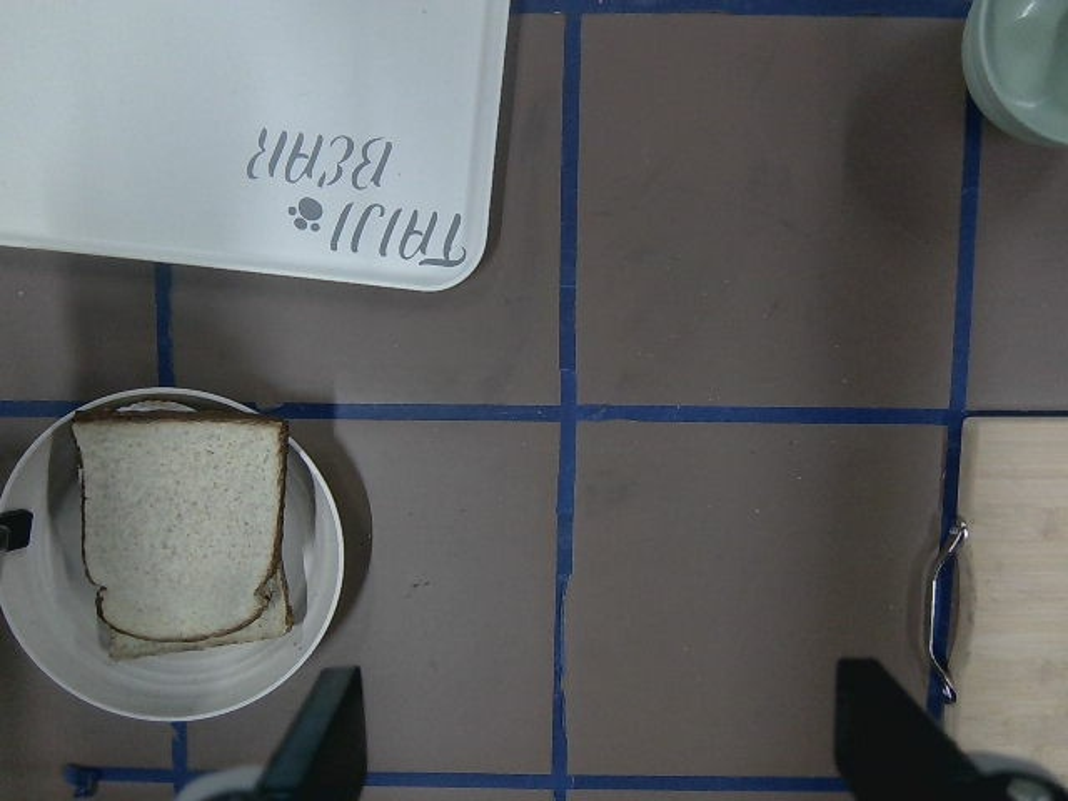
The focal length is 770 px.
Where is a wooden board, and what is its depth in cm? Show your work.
Position in the image: (1010, 654)
Edge pixels: (1007, 419), (1007, 755)
Size in pixels = 755 - 419 = 336 px
Real size ≈ 21.2 cm
Distance from the camera = focal length · real size / size in pixels = 770 · 21.2 / 336 = 48.6 cm
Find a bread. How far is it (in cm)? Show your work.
Position in the image: (184, 491)
Edge pixels: (83, 533), (280, 528)
Size in pixels = √((280 - 83)² + (533 - 528)²) = 197 px
Real size ≈ 11.1 cm
Distance from the camera = focal length · real size / size in pixels = 770 · 11.1 / 197 = 43.4 cm
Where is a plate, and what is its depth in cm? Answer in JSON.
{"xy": [45, 591], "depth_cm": 47.0}
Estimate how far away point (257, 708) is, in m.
0.50
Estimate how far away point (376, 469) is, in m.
0.48
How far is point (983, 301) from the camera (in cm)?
46.6
